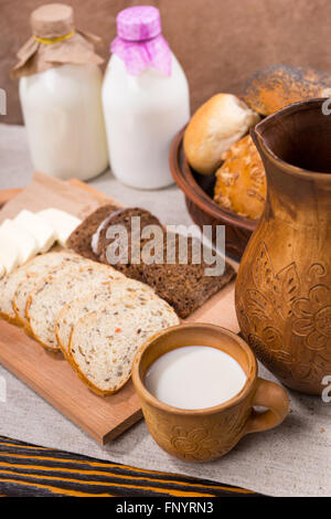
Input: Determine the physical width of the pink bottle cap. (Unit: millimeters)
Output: about 46 mm
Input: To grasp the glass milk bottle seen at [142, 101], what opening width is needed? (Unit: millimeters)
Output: about 95 mm
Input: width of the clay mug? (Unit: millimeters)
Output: about 107 mm
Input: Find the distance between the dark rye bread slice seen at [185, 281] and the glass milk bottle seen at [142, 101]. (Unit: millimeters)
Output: about 229 mm
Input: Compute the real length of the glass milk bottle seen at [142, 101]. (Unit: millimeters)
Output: about 197 mm
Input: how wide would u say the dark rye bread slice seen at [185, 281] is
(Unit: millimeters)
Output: about 81 mm
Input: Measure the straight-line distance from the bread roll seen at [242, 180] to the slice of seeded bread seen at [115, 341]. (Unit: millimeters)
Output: about 213 mm
